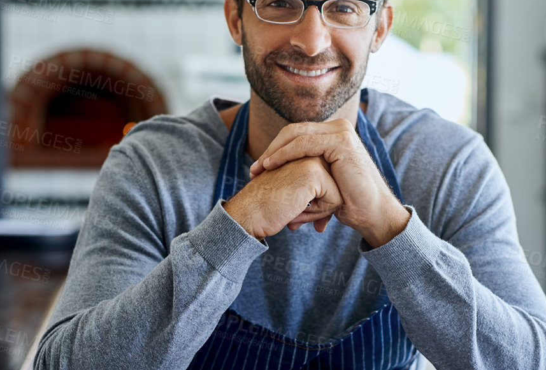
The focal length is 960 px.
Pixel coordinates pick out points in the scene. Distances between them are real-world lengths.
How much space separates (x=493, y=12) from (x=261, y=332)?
450 centimetres

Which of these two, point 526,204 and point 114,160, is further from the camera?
point 526,204

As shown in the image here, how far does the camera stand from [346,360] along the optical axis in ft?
4.11

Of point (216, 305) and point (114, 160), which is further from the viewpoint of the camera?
point (114, 160)

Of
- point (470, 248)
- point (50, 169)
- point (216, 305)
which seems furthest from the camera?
point (50, 169)

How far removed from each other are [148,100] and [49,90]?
535 mm

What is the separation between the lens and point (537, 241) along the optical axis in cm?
535

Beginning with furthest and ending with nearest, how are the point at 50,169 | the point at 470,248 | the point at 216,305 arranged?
1. the point at 50,169
2. the point at 470,248
3. the point at 216,305

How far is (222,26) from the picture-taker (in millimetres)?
5048

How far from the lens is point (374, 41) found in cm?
142

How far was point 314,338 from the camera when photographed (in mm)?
1326

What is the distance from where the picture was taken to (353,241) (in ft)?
4.46

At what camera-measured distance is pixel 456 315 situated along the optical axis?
3.53ft

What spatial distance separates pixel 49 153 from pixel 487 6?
8.32ft

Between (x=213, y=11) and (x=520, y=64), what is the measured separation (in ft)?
5.73

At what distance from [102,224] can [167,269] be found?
240mm

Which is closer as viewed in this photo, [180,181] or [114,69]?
[180,181]

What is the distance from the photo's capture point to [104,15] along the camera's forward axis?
5.09m

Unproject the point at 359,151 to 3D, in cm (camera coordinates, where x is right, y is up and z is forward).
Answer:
(11, 4, 116)

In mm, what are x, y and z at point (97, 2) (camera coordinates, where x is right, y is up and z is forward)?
(-919, 959, 5080)

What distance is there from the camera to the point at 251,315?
1.33m

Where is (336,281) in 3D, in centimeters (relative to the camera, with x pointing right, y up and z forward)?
(9, -14, 135)

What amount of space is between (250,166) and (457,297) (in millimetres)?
428
